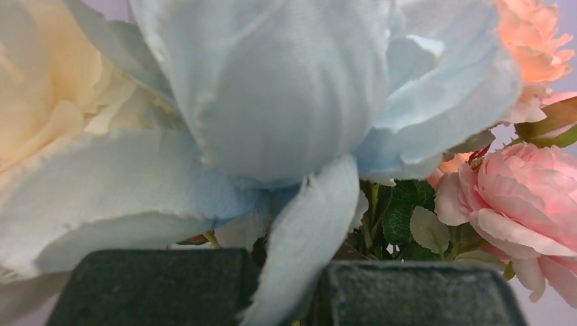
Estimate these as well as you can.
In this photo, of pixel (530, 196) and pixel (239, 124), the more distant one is pixel (530, 196).
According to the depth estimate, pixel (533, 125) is 135 millimetres from the camera.
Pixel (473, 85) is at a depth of 71 millimetres.
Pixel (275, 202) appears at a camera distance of 79 millimetres.
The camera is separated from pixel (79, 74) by 64 millimetres.
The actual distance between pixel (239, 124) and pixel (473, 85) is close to 57 millimetres.
